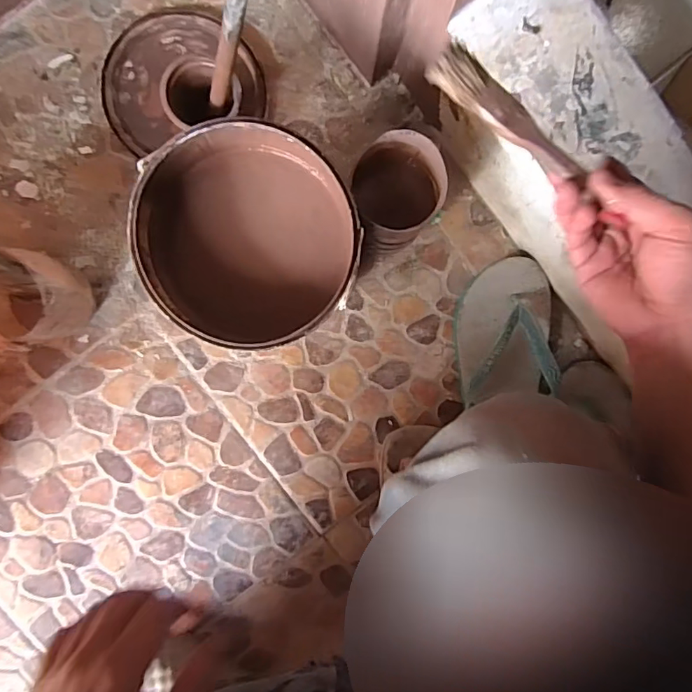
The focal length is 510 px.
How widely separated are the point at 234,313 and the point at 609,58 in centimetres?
41.7

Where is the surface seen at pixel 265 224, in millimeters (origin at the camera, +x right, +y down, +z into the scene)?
(-73, -111, 480)

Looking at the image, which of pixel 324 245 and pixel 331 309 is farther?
pixel 324 245

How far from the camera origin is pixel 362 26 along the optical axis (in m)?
0.508

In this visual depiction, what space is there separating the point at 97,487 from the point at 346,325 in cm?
34.8

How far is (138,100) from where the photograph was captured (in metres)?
0.597

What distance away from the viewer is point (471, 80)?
0.964ft

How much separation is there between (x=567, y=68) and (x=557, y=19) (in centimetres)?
4.3

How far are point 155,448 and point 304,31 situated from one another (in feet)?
1.686

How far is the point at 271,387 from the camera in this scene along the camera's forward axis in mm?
609

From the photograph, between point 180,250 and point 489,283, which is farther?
point 489,283

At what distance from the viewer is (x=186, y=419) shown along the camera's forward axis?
2.007 ft

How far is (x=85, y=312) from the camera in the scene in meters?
0.558

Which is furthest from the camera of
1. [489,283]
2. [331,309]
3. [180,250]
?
[489,283]

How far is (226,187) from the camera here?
0.471m

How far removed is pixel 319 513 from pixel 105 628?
355 millimetres

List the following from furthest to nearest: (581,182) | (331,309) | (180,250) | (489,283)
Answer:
(489,283)
(180,250)
(331,309)
(581,182)

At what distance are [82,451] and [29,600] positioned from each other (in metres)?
0.196

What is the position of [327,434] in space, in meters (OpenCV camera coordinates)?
(-0.021, 0.107, 0.614)

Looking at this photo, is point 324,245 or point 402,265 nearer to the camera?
point 324,245

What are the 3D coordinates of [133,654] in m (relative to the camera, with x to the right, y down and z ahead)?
(-0.111, 0.163, 0.273)

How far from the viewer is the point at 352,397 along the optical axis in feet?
2.012

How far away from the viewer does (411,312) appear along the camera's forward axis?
60.9 centimetres
